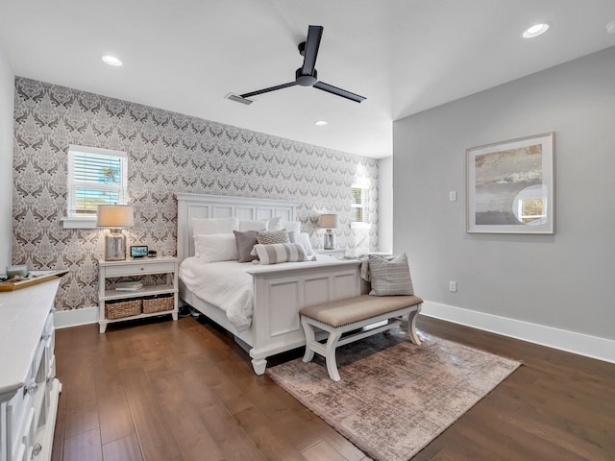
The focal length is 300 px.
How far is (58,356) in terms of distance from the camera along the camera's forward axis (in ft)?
8.32

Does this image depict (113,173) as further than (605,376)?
Yes

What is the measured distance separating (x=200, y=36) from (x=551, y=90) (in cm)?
314

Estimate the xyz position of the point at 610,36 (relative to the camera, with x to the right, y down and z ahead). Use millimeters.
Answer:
(2352, -1510, 2338)

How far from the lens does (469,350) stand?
8.77 feet

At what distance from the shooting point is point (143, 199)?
3.70 meters

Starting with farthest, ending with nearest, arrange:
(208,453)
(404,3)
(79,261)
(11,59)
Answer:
(79,261), (11,59), (404,3), (208,453)

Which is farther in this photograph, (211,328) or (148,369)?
(211,328)

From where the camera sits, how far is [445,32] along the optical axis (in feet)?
7.50

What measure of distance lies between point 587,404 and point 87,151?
4.85 meters

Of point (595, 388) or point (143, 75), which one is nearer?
point (595, 388)

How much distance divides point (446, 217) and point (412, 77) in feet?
5.35

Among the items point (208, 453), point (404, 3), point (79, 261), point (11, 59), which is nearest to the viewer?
point (208, 453)

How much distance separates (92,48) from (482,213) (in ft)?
13.1

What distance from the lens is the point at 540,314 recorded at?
113 inches

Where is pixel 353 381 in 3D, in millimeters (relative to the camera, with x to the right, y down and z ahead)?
(322, 1067, 2125)

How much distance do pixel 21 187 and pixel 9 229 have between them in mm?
446

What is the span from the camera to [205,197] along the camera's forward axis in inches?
159

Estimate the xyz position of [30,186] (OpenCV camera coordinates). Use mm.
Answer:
(-2813, -444, 3057)

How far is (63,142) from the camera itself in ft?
10.6

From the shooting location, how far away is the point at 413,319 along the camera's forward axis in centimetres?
283

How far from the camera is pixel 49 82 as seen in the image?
123 inches

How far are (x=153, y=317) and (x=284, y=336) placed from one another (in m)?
2.09
